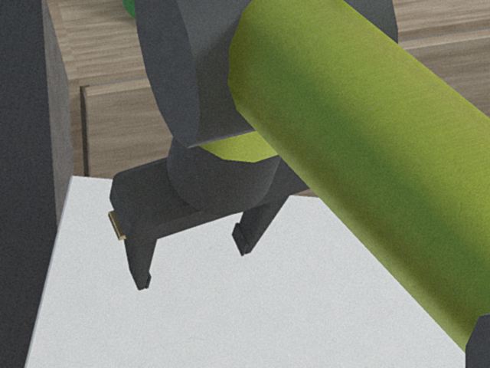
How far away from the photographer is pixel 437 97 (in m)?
0.69

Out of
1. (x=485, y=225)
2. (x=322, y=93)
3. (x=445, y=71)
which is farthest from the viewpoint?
(x=445, y=71)

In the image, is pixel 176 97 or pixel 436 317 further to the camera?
pixel 176 97

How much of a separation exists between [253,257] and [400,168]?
74.6 centimetres

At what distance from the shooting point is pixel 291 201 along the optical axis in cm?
144.8

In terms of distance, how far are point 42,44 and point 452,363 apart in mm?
1780

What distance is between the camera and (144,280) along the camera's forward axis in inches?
42.01

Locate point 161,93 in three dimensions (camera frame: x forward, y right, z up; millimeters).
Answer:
(864, -40, 44)

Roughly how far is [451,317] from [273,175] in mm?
350

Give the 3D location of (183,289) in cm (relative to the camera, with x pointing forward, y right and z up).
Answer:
(137.7, -4.8, -8.2)

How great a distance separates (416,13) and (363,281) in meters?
0.45

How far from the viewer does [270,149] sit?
0.89 metres

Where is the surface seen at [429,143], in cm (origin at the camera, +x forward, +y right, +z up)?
(66.2, 6.9, 1.5)

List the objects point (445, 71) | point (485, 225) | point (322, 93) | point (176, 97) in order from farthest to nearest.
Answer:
1. point (445, 71)
2. point (176, 97)
3. point (322, 93)
4. point (485, 225)

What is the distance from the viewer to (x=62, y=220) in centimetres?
142.6

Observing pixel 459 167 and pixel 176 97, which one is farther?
pixel 176 97

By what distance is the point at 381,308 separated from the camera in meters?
1.37

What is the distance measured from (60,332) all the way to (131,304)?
0.06 metres

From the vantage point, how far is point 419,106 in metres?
0.69

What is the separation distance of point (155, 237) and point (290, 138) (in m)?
0.25

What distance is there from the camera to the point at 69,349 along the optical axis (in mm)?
1331

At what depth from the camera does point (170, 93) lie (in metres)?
0.85

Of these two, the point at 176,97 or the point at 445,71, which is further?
the point at 445,71
